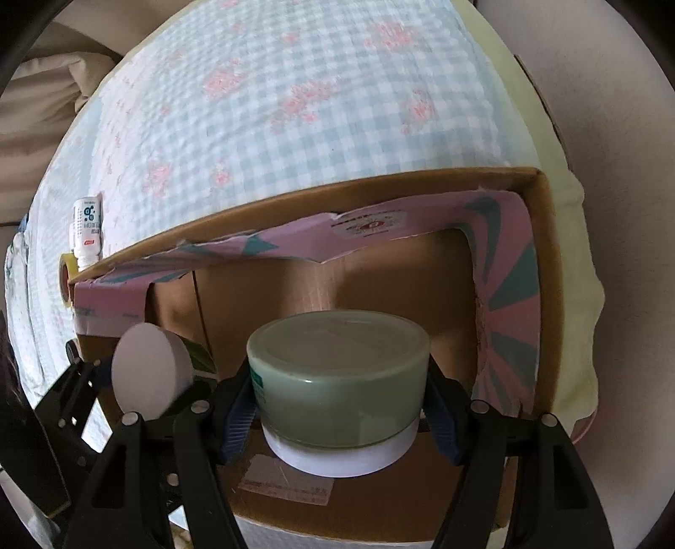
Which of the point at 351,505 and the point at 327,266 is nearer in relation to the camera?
the point at 351,505

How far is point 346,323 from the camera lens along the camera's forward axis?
11.3cm

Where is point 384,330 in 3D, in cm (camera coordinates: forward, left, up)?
(10.5, -1.9, -1.7)

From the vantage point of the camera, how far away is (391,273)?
0.161m

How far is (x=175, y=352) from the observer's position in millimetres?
129

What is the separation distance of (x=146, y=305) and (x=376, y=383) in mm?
268

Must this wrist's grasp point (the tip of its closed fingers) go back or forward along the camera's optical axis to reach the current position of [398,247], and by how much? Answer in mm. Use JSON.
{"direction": "forward", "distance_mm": 28}

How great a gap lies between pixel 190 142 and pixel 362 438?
270 mm

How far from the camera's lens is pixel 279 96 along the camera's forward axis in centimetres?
16.5

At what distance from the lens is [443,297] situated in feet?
0.504

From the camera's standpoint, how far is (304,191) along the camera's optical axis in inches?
2.92

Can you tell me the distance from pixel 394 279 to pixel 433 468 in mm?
125

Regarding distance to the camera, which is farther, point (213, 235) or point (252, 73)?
point (252, 73)

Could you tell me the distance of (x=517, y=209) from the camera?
6.7 centimetres

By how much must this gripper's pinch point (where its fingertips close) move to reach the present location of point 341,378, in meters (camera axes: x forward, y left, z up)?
(-0.057, 0.000, 0.011)

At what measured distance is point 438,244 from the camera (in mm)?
150

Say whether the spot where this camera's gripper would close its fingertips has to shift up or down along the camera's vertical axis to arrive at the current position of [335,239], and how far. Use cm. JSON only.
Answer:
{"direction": "up", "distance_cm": 5.9}

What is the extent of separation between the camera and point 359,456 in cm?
7.8

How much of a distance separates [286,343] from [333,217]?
0.161 ft

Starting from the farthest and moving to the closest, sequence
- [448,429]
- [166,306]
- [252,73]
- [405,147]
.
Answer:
1. [166,306]
2. [252,73]
3. [405,147]
4. [448,429]

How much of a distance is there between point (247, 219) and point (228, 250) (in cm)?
4.2

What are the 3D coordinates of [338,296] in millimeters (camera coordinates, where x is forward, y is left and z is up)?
(173, -1, -5)

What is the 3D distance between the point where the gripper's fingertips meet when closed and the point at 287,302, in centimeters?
7.0

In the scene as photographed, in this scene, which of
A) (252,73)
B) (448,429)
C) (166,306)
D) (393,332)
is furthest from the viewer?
(166,306)

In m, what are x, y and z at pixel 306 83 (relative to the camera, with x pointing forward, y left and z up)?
(0.159, 0.025, 0.163)

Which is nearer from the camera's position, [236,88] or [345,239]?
[345,239]

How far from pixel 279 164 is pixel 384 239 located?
0.319 ft
